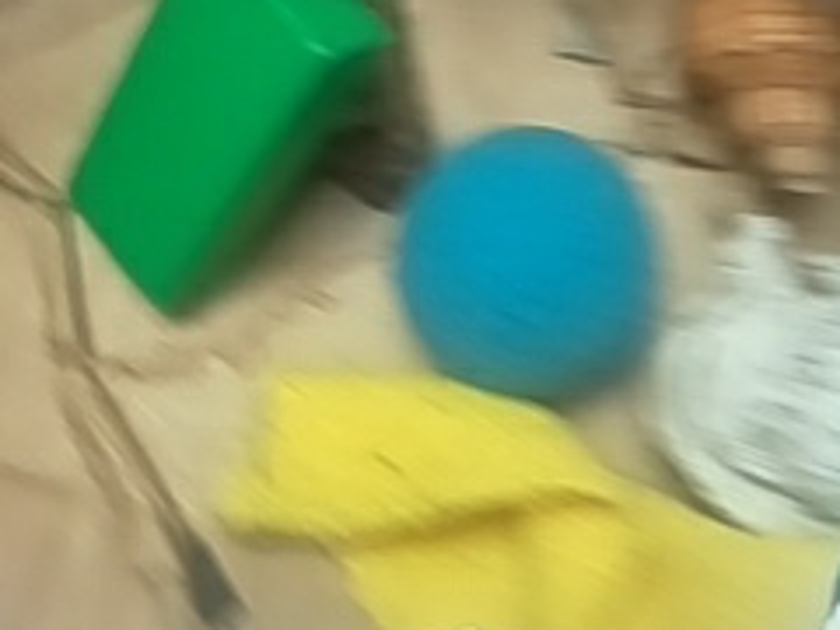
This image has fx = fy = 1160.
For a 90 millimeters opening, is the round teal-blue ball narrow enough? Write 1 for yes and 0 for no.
1

